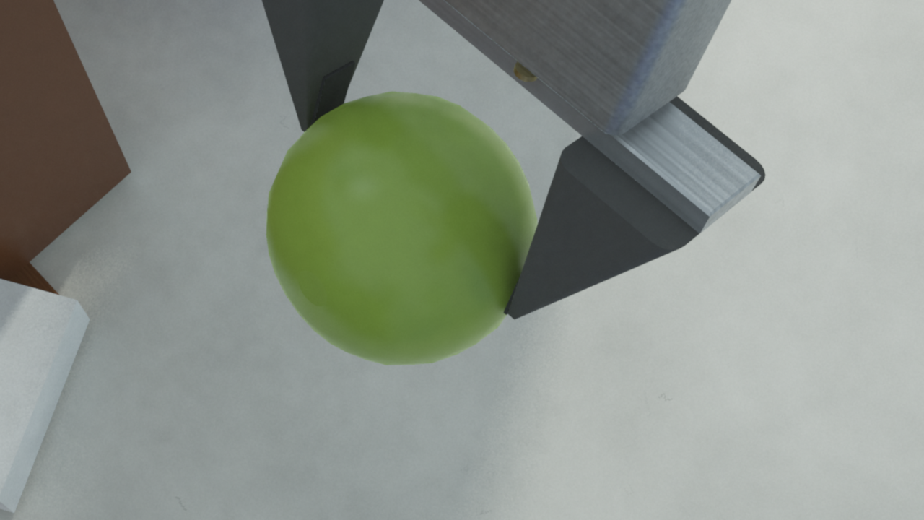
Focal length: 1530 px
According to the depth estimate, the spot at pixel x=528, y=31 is 285mm from the camera.
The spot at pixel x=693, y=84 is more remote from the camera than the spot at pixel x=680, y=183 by 301mm.
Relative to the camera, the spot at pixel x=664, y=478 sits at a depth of 531mm.
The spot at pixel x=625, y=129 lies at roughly 285mm from the camera.
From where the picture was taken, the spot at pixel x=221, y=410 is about 537mm away.
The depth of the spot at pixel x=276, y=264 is 346mm.
